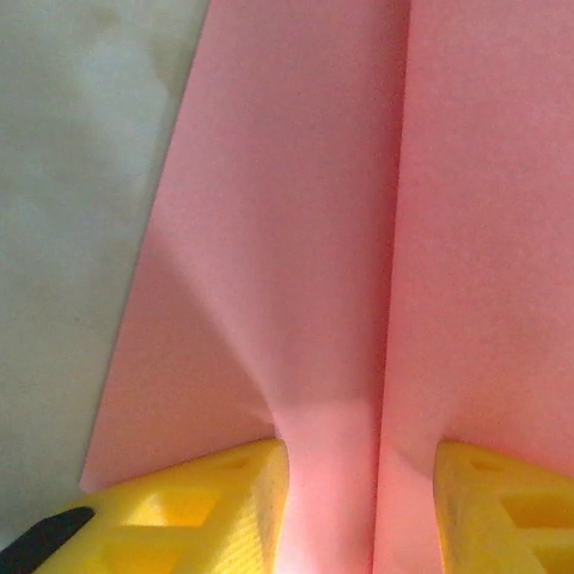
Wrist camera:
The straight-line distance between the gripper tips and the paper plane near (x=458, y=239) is 5cm.
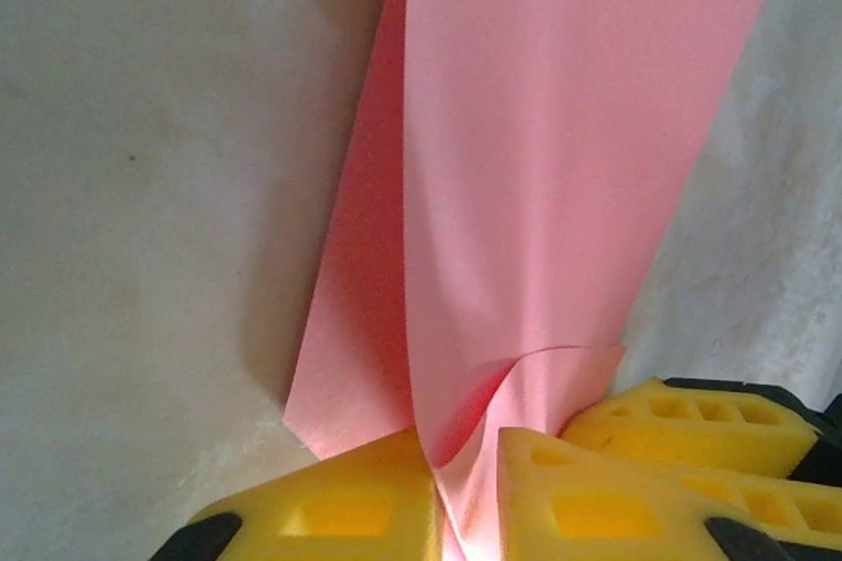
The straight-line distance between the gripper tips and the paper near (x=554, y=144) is 5cm.
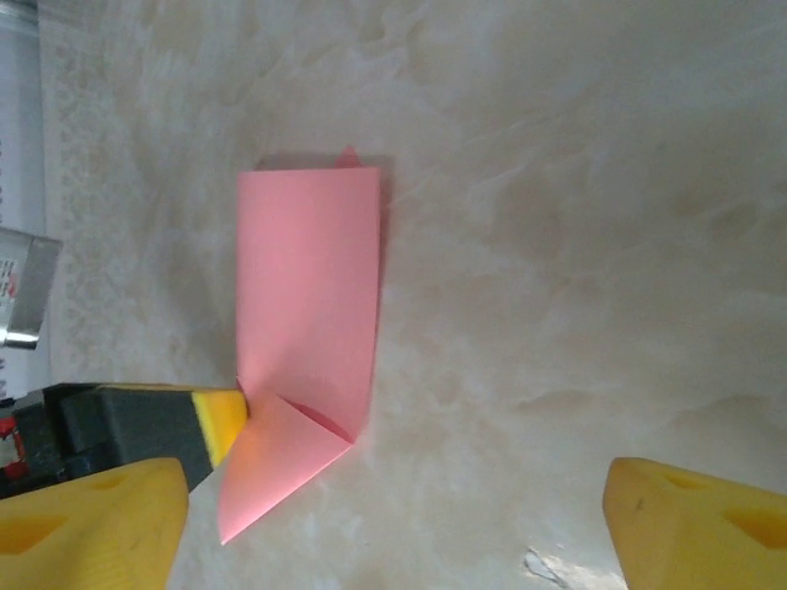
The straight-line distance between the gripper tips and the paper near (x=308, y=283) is 12cm.
